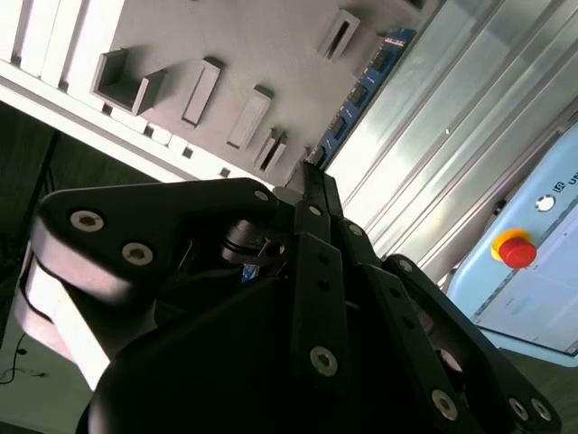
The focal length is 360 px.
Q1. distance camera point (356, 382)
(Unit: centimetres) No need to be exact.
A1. It's roughly 7cm from the lens.

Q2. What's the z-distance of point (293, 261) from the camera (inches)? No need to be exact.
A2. The camera is 4in from point (293, 261).

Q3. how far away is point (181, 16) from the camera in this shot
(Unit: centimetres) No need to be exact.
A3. Roughly 28cm.

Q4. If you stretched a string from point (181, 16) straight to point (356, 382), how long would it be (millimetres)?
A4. About 297mm apart.

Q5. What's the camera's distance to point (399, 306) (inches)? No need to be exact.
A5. 4in from the camera.

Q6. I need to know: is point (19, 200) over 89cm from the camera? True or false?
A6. True.

